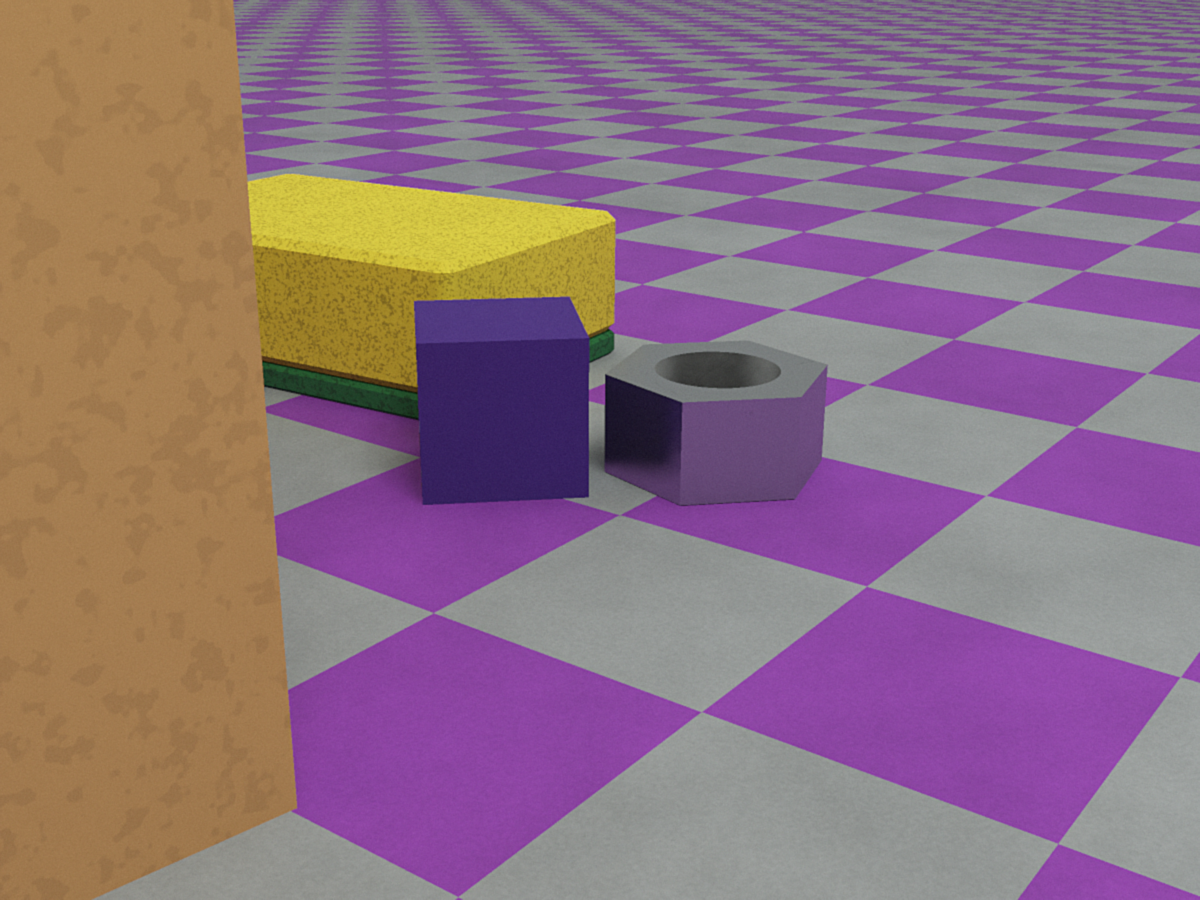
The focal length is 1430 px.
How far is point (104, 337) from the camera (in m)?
0.142
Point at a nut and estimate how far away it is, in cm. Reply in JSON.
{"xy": [715, 425], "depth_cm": 26.1}
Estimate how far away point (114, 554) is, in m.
0.149
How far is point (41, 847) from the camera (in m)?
0.152
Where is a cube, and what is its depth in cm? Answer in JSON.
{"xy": [502, 400], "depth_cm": 26.1}
